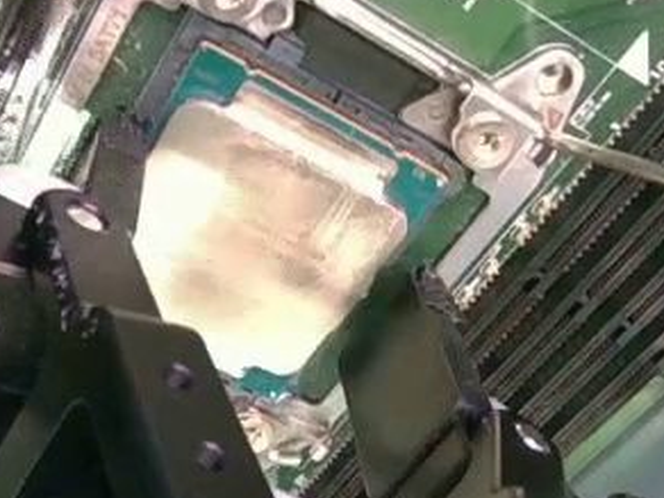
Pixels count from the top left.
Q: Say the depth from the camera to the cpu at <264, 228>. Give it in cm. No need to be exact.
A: 15cm
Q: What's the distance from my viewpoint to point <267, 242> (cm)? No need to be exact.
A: 15cm
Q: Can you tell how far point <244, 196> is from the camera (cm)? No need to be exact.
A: 14cm
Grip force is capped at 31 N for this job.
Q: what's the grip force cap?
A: 31 N
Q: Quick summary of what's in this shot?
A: A close-up of a metal-topped processor on a green circuit board, with dark gripper fingers reaching in from the bottom of the frame.
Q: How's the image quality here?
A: Soft and a bit blurry, with bright glare
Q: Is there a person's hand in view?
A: No, there's no hand in the picture.
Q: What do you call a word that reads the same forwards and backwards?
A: A palindrome
